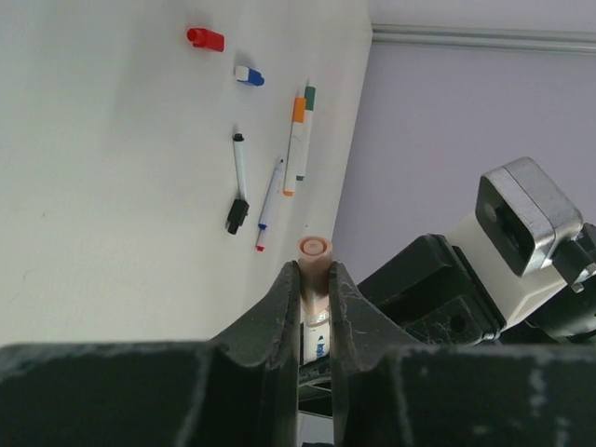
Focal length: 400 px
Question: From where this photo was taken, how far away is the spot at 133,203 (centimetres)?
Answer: 26.8 cm

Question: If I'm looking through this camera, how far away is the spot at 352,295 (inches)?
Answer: 4.3 in

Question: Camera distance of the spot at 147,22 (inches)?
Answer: 9.9 in

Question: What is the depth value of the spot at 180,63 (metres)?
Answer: 0.286 m

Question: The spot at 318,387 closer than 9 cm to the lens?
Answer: no

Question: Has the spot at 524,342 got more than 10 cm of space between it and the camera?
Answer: yes

